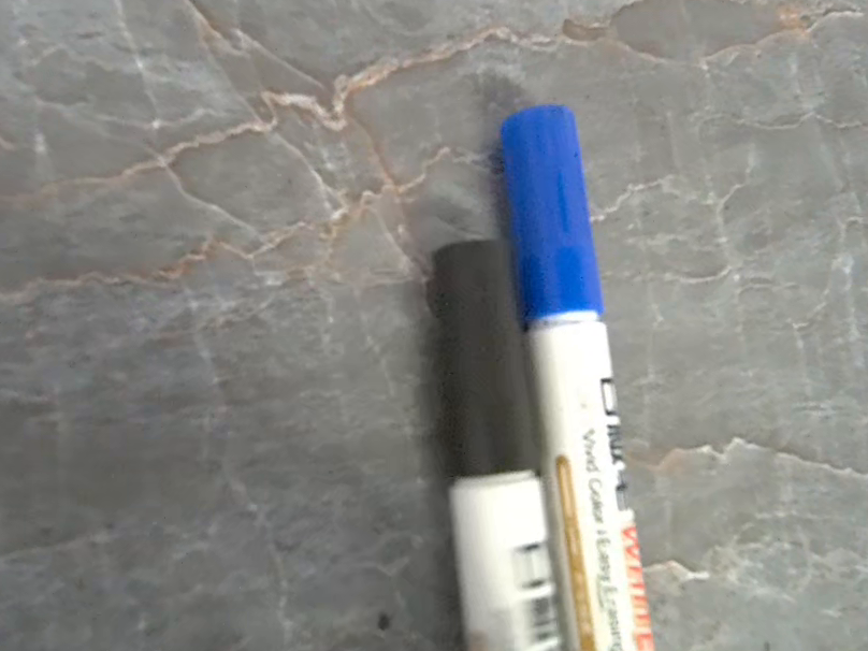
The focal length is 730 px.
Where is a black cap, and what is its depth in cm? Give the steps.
Location: (486, 384)
Edge pixels: (468, 241), (495, 472)
Size in pixels = √((495 - 468)² + (472 - 241)²) = 233 px
True size ≈ 3.6 cm
Depth = focal length × true size / size in pixels = 730 × 3.6 / 233 = 11.3 cm
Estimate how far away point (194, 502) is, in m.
0.103
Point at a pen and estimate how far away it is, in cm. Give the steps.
Location: (500, 500)
Edge pixels: (462, 611), (555, 601)
Size in pixels = √((555 - 462)² + (611 - 601)²) = 94 px
True size ≈ 1.4 cm
Depth = focal length × true size / size in pixels = 730 × 1.4 / 94 = 10.9 cm
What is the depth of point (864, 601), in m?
0.150
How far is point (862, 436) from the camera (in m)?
0.158
